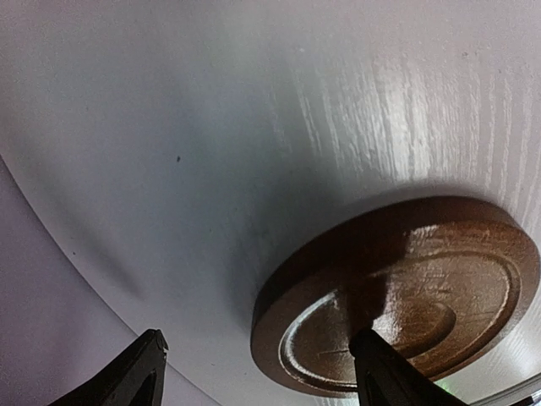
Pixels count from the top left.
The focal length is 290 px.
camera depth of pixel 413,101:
53 millimetres
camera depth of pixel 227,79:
55 millimetres
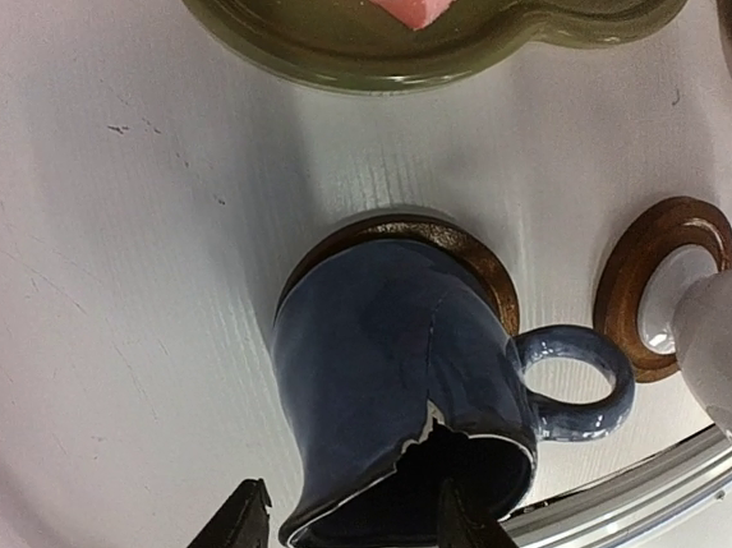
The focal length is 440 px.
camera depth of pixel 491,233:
183 millimetres
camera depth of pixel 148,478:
208 millimetres
